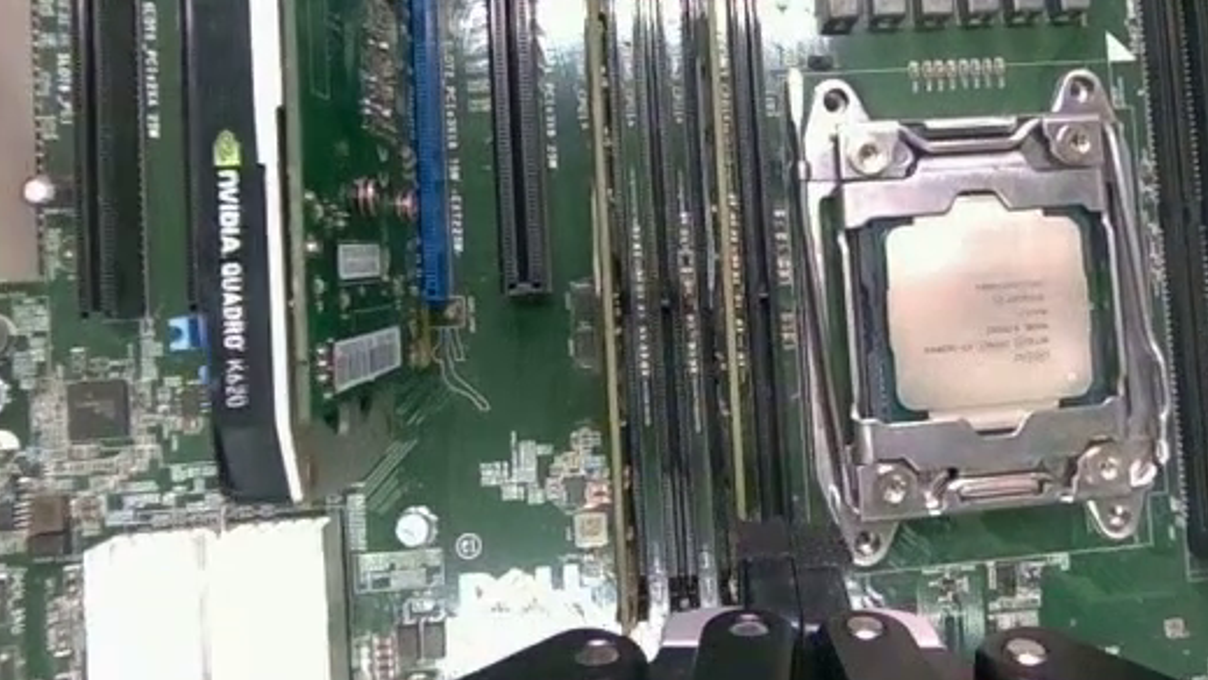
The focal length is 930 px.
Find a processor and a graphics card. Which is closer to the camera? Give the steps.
Processor: pixel (990, 303), depth ≈ 19.4 cm
Graphics card: pixel (233, 175), depth ≈ 12.2 cm
Compare the depths: 12.2 < 19.4
Answer: graphics card
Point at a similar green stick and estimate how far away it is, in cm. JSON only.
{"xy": [610, 245], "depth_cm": 19.3}
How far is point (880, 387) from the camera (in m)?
0.193
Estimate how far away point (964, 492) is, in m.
0.193
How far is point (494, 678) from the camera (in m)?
0.095
